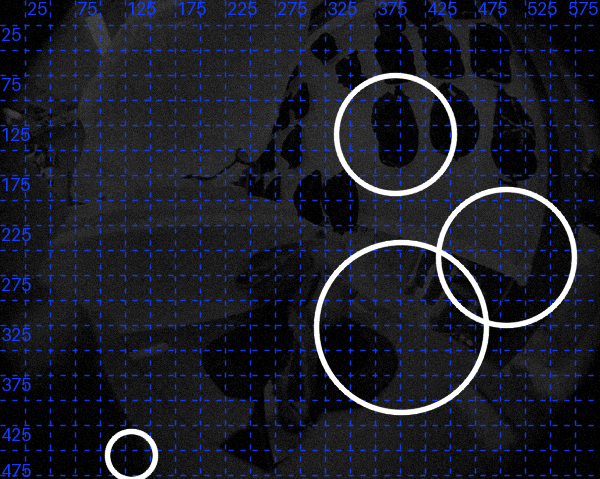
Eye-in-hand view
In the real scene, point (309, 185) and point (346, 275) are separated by 47.3 centimetres, point to point.
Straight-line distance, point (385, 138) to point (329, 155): 29.8 centimetres.
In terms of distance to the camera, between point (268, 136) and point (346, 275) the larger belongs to point (268, 136).
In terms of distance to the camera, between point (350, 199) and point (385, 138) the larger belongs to point (350, 199).
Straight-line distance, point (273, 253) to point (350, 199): 44.5 centimetres.
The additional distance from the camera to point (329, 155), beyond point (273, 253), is 48.4 centimetres.
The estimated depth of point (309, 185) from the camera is 64.2 centimetres.
